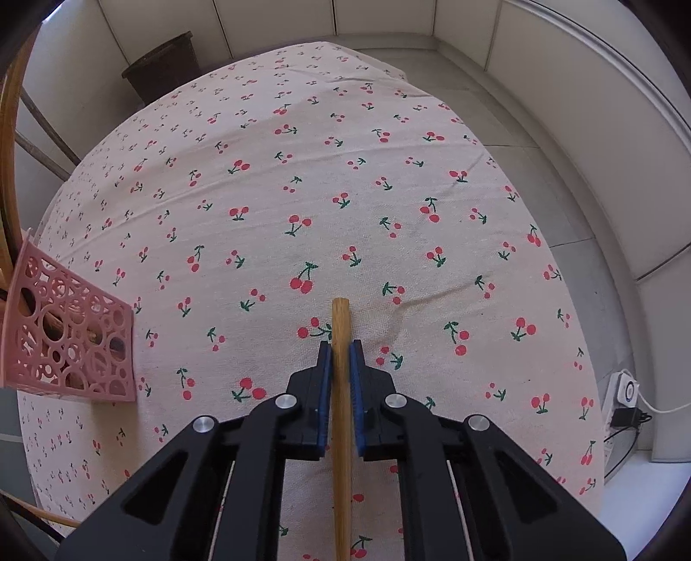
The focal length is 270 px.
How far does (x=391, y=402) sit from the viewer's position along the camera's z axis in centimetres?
7.7

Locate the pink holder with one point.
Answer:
(69, 341)

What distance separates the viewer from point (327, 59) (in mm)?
229

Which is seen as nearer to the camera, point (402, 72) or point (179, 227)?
point (179, 227)

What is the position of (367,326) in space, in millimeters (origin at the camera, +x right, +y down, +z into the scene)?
(13, 20, 130)

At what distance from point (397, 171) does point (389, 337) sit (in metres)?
0.109

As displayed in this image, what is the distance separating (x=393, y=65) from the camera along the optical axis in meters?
0.697

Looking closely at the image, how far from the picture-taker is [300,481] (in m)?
0.105

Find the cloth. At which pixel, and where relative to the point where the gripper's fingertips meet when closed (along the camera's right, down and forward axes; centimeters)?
(346, 193), offset (0.2, -9.3, 3.1)

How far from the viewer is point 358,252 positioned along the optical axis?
145 mm

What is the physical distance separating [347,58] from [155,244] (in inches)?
10.99

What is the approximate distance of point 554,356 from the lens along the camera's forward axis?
0.374 ft

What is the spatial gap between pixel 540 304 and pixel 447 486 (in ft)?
0.425

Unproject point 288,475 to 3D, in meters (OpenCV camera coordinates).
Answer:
(-0.026, 0.095, 0.106)

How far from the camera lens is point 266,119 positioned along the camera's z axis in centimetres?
18.7

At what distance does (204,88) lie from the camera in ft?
0.789

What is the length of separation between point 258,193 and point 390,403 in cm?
15.0

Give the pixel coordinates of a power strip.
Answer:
(622, 397)

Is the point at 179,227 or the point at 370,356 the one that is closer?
the point at 370,356

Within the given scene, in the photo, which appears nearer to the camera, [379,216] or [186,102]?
[379,216]
